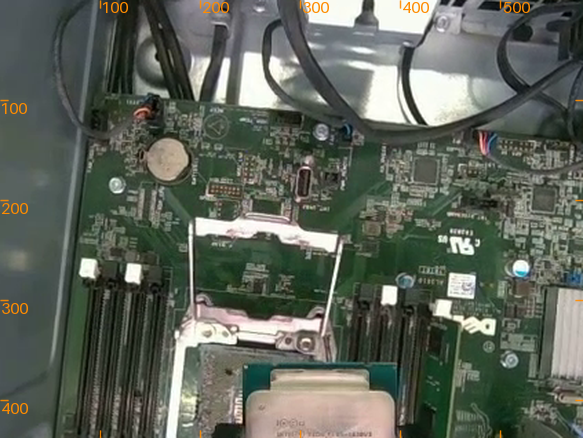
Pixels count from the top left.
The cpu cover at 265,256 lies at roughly 26.0 centimetres from the camera.
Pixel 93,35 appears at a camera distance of 25.9 centimetres.
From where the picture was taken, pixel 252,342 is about 25.2 centimetres away.
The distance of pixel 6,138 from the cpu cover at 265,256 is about 12.1 centimetres.
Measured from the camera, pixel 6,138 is 18.9 centimetres away.
